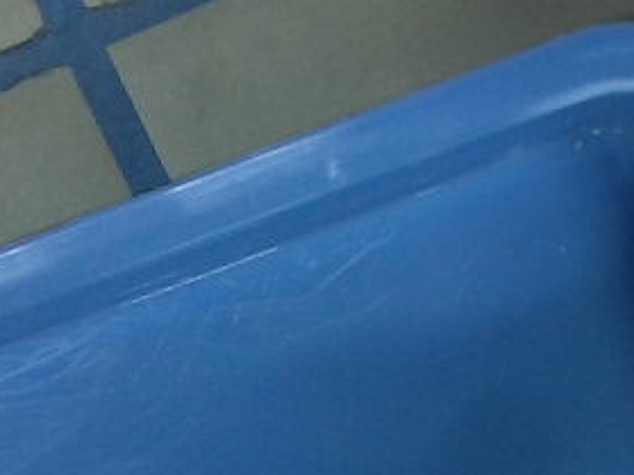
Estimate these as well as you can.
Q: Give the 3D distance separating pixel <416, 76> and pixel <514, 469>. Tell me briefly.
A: Straight line: 4.1 in.
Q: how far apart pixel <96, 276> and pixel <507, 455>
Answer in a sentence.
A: I'd say 4.5 in.
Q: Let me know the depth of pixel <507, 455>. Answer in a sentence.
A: It's 10.7 in away.
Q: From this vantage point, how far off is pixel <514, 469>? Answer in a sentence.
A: That's 10.8 in.
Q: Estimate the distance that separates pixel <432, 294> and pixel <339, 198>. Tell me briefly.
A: Estimated: 1.6 in.
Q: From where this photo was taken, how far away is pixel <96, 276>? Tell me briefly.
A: Maybe 9.6 in.
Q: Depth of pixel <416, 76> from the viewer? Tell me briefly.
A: 10.1 in.
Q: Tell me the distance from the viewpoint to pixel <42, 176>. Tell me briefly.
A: About 10.6 in.
